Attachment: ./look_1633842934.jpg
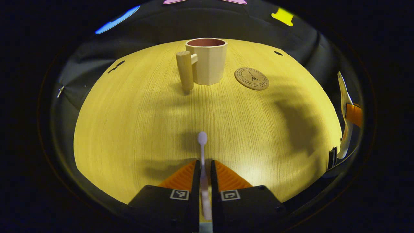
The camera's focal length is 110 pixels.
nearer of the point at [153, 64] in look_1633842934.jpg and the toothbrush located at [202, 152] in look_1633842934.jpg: The toothbrush located at [202, 152] in look_1633842934.jpg.
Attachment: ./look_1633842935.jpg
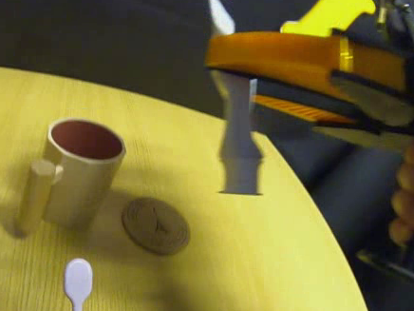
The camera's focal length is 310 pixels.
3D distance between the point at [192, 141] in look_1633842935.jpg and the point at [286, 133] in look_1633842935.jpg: 372 mm.
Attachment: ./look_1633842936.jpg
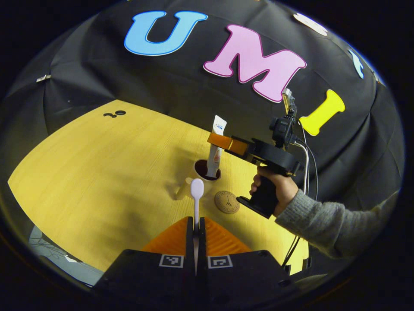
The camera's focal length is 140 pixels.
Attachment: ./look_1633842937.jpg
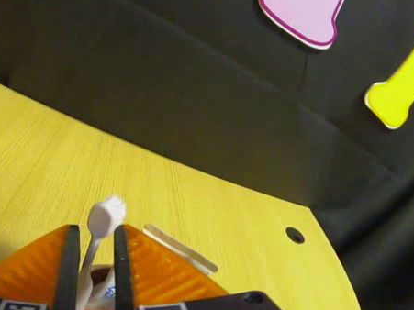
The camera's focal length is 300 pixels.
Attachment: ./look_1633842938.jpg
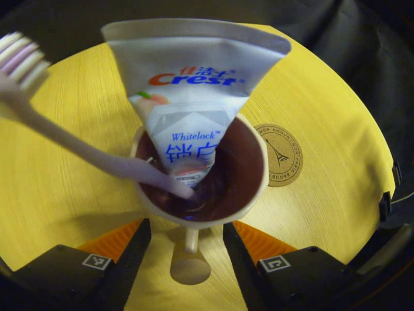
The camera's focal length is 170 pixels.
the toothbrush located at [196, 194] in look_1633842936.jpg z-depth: 141 mm.
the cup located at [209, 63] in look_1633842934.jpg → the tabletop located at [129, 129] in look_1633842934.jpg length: 214 mm.
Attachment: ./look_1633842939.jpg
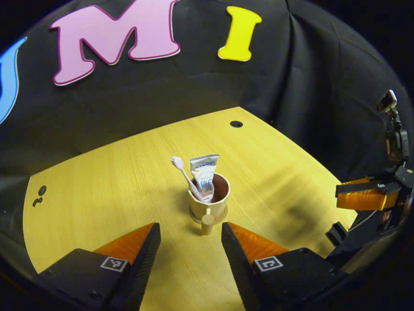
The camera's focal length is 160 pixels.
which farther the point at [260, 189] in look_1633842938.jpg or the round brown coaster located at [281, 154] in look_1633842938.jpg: The round brown coaster located at [281, 154] in look_1633842938.jpg.
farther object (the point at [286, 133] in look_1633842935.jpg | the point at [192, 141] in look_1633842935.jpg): The point at [286, 133] in look_1633842935.jpg.
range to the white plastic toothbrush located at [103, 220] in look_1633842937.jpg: 139 mm.
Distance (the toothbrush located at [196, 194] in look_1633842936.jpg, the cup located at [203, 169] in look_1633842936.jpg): 242 mm.
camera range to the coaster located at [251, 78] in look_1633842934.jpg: 227 mm.
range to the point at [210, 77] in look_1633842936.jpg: 482 mm.
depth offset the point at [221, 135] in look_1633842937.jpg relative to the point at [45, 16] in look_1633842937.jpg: 199 mm.
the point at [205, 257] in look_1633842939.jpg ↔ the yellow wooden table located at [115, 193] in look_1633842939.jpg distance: 299 mm.
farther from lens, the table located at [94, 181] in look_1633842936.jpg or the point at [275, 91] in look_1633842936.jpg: The point at [275, 91] in look_1633842936.jpg.
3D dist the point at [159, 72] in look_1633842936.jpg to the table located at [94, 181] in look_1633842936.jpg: 538 mm.
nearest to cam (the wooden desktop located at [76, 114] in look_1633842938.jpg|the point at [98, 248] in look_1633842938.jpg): The point at [98, 248] in look_1633842938.jpg.
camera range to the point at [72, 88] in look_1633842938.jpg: 188 mm.
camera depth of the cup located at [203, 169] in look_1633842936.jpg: 383 mm.
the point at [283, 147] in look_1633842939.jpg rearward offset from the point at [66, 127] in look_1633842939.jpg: 198 mm.
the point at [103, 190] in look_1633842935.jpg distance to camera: 290 mm.
